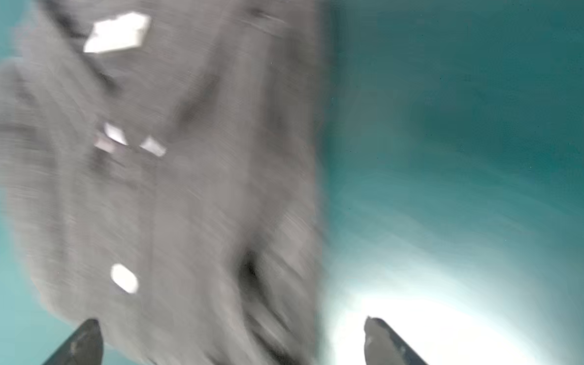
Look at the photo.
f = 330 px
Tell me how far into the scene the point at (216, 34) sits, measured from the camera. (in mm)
160

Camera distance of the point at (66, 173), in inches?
7.9

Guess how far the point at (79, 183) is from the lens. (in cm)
20.0

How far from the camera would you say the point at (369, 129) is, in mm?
174

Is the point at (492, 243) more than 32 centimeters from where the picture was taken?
No

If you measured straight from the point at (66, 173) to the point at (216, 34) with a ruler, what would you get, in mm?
139

